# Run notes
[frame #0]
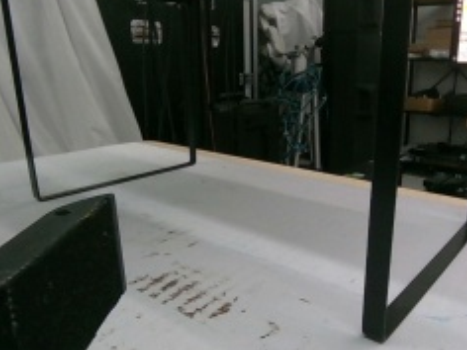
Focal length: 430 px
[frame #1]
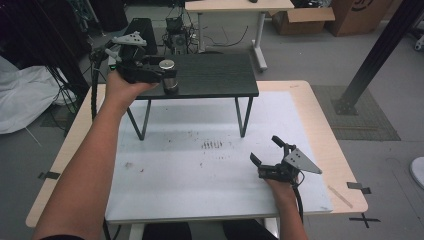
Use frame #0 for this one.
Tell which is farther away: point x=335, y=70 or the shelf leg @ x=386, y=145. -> Point x=335, y=70.
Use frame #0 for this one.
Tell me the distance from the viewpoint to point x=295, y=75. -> 2.024 meters.
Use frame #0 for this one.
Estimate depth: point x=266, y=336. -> 0.214 meters.
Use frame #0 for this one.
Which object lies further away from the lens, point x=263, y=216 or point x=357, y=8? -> Point x=357, y=8.
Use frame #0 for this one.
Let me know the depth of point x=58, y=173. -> 0.558 meters.
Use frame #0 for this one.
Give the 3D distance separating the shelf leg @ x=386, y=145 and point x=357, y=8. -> 1.985 meters.
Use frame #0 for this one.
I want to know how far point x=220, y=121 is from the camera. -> 1.623 meters.
